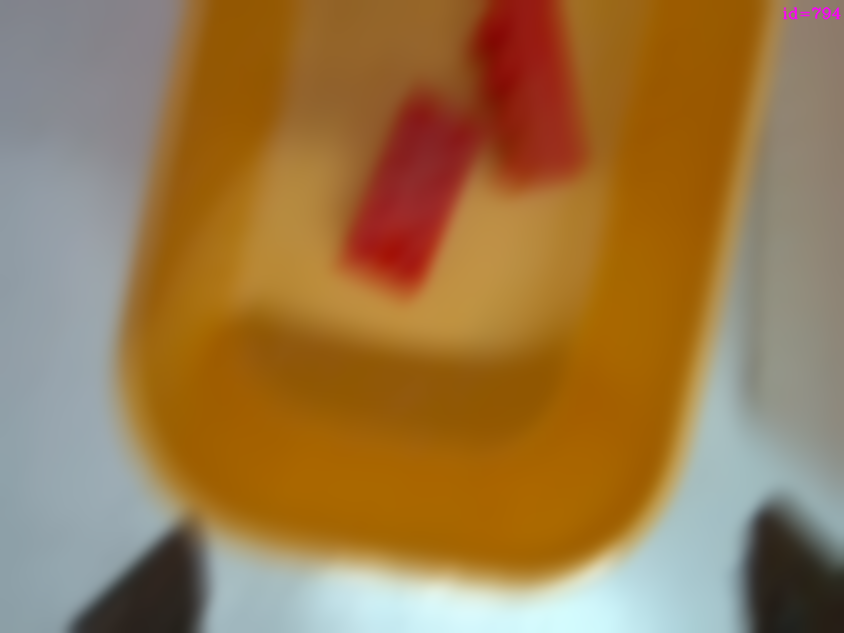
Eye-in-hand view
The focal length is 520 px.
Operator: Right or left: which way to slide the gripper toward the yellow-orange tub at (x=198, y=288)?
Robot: To reach the yellow-orange tub at (x=198, y=288), the hand has to go left.
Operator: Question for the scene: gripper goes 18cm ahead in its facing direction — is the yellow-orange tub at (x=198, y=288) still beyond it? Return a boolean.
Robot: False
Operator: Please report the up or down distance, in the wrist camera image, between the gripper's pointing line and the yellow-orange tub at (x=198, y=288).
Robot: In the eye-in-hand camera, the up/down gap between the gripper's aim and the yellow-orange tub at (x=198, y=288) is 0.4cm up.
